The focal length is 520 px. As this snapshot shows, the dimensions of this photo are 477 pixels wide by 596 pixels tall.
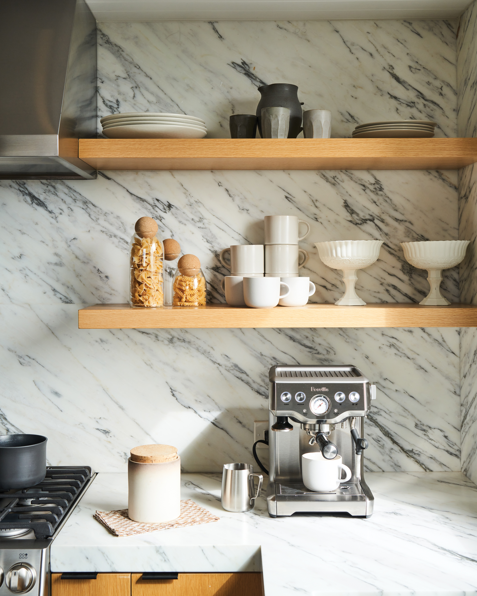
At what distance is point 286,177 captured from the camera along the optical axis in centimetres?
170

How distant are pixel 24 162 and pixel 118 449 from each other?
3.10ft

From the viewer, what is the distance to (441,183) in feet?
5.58

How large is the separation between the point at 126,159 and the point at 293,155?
1.56 ft

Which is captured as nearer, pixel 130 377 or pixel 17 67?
pixel 17 67

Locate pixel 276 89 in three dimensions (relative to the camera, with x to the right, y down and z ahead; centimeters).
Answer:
(11, -61, 151)

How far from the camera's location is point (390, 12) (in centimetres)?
163

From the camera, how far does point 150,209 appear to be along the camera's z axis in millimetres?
1704

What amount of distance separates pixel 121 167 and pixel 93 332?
55 centimetres

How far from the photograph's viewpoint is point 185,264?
1541mm

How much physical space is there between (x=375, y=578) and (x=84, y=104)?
57.3 inches

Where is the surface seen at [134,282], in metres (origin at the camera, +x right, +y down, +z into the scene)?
(-0.30, -0.04, 1.48)

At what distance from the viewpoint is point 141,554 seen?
3.96ft

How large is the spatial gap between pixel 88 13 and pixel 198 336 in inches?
41.4

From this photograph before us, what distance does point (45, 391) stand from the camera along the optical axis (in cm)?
171

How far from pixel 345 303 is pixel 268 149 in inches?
20.3

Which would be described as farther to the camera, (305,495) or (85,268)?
(85,268)

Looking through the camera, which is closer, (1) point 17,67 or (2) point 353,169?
(1) point 17,67

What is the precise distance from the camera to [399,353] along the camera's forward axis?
1.71 m

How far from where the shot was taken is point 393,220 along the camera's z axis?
1.71 metres

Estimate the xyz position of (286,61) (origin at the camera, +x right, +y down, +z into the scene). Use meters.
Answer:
(0.16, -0.78, 1.69)
